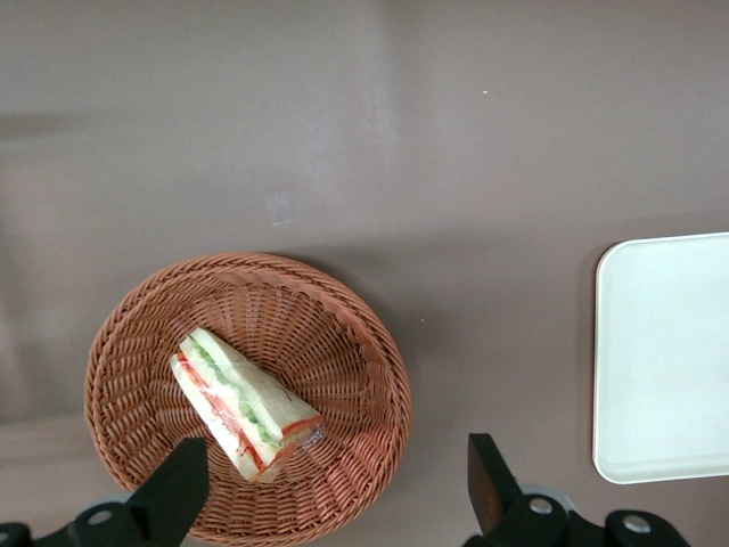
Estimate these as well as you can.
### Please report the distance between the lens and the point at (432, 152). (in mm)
Roughly 419 mm.

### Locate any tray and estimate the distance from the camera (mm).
(666, 352), 456 mm

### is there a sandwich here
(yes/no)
yes

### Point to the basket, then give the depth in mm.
(137, 331), 404 mm

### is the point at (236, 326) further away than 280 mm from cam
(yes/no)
yes

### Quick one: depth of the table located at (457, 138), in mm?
Maybe 418 mm.

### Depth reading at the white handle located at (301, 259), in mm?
This image doesn't seem to have a white handle in it.

